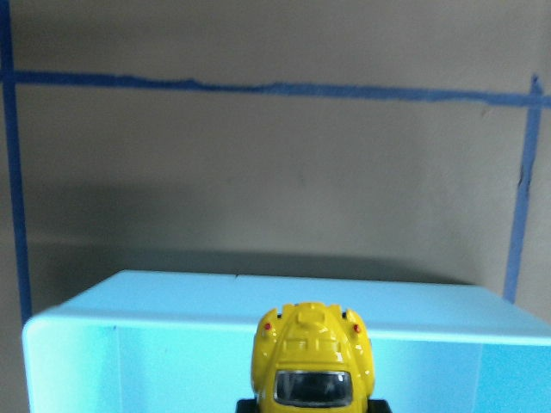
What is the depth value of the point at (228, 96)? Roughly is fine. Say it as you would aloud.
Thirty centimetres
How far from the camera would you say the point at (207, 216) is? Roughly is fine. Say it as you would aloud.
Thirty-one centimetres
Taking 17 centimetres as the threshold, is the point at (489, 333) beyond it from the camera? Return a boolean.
True
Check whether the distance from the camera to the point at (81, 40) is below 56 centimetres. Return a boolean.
True
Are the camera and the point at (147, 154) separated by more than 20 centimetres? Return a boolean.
True
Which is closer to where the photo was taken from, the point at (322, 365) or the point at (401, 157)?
The point at (322, 365)
